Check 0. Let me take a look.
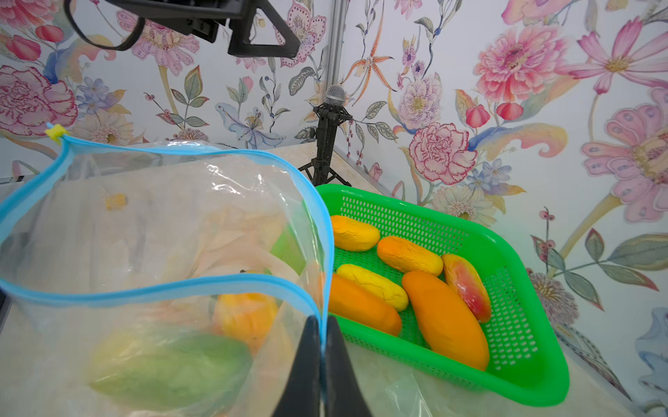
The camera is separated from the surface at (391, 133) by 62 cm.
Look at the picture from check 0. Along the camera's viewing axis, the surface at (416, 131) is 56 cm out.
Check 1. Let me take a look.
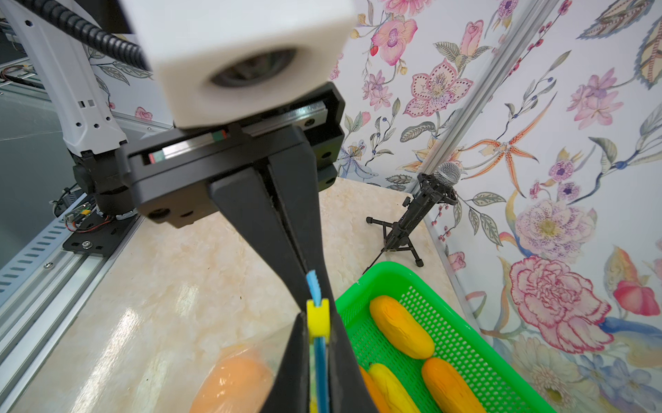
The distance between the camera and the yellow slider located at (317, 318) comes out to 9 cm.
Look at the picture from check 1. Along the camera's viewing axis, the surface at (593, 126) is 41 cm out.
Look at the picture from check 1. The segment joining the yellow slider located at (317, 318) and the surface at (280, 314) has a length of 37 cm.
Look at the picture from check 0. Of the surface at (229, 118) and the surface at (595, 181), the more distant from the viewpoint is the surface at (229, 118).
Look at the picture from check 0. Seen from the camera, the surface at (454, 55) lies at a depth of 45 cm.
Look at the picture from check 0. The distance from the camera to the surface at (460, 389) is 32 cm.
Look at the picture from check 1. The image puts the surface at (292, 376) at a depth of 7 cm.
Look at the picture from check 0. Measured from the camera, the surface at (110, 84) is 54 cm away.
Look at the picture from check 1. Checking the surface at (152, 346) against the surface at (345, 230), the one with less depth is the surface at (152, 346).
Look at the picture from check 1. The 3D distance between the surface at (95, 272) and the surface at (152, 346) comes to 17 cm.
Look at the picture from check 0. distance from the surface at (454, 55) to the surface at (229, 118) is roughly 60 cm
